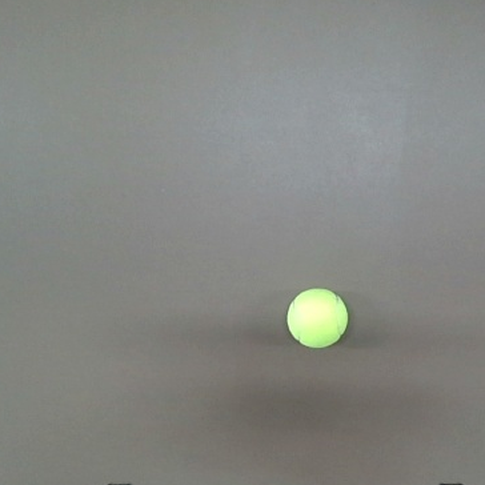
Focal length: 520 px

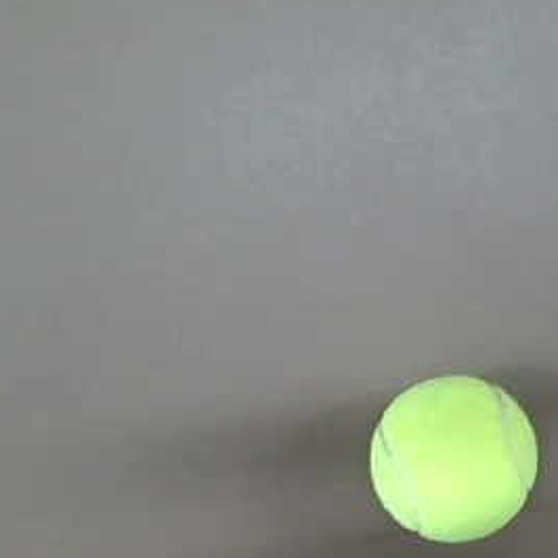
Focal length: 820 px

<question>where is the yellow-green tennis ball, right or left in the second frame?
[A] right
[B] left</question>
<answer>[A] right</answer>
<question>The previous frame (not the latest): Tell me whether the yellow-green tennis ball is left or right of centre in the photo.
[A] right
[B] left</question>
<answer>[A] right</answer>
